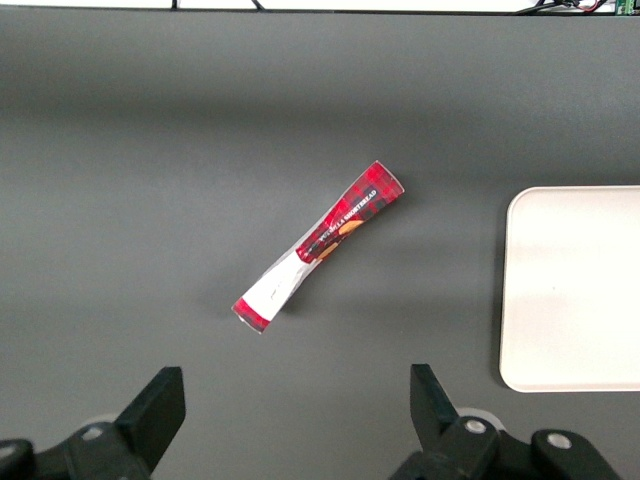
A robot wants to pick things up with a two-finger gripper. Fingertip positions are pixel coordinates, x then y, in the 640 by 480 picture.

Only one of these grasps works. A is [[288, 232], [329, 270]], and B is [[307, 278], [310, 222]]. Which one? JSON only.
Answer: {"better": "A", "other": "slips"}

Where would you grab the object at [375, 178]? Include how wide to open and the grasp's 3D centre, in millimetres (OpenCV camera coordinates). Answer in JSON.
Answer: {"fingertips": [[296, 229], [329, 261]], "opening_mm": 48, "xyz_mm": [-10, 0, 406]}

